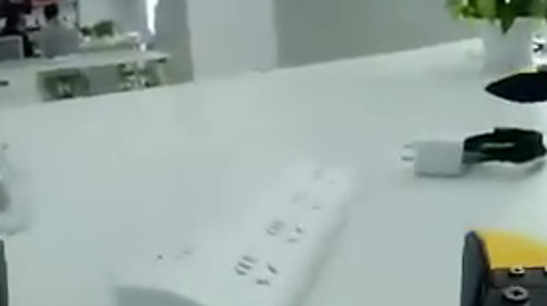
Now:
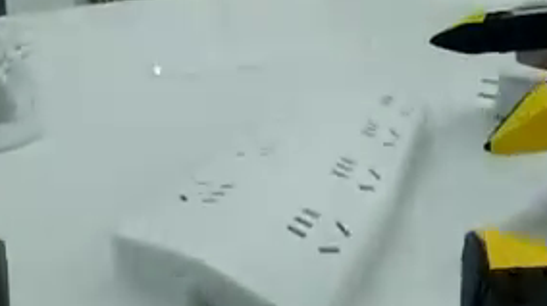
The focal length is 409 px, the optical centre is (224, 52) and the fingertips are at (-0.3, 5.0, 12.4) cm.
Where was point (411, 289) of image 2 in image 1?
out of view
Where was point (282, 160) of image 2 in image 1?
[234, 226]
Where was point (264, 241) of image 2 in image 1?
[225, 280]
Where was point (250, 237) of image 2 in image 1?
[211, 277]
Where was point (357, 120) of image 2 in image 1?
[290, 191]
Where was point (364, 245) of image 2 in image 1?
[296, 281]
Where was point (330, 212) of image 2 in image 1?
[268, 258]
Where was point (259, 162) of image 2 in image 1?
[216, 229]
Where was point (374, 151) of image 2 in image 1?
[304, 214]
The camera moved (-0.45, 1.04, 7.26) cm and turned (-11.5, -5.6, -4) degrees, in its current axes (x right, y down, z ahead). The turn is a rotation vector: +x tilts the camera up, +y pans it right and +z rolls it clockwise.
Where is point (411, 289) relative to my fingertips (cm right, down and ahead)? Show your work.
In image 1: out of view, so can't triangulate
Depth: about 13.6 cm
Right of the camera: about 7.8 cm
Down from the camera: about 9.9 cm
Offset = (right, down, depth) - fingertips = (7.8, 9.9, 13.6) - (-0.3, 5.0, 12.4) = (8.1, 4.9, 1.2) cm
Would the fingertips close on that exact spot? no
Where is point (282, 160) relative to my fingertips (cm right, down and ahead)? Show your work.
In image 1: (234, 226)
Lens distortion: too large to triangulate
Depth: about 19.1 cm
Right of the camera: about 2.8 cm
Down from the camera: about 5.2 cm
Offset = (right, down, depth) - fingertips = (2.8, 5.2, 19.1) - (-0.3, 5.0, 12.4) = (3.1, 0.2, 6.7) cm
Would the fingertips close on that exact spot? no
